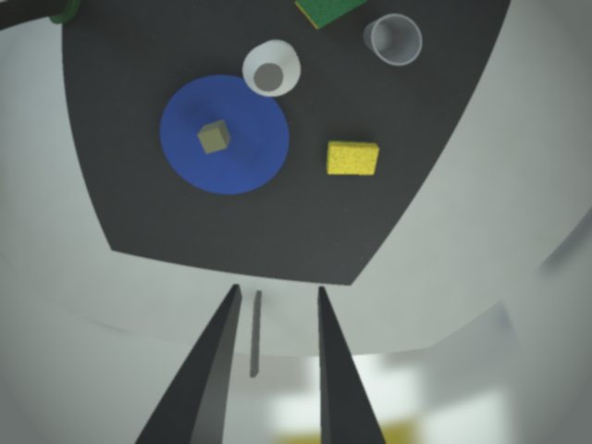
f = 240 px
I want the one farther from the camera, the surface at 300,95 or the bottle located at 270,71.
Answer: That would be the surface at 300,95.
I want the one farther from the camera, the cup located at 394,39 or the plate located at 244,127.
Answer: That would be the plate.
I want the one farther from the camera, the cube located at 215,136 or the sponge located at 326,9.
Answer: That would be the cube.
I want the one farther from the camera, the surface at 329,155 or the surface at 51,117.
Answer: That would be the surface at 51,117.
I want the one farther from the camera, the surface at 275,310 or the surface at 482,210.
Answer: That would be the surface at 275,310.
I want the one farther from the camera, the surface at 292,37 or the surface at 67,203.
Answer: That would be the surface at 67,203.
